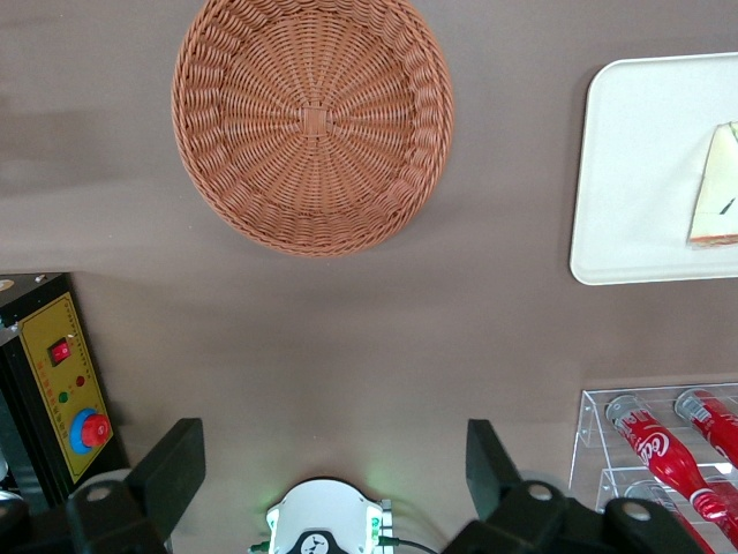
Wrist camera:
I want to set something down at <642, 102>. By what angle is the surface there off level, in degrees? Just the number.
1
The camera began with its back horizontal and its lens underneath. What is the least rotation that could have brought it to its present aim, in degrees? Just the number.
21
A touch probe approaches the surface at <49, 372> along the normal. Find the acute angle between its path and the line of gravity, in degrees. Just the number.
89
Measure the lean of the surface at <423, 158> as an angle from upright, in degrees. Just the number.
38
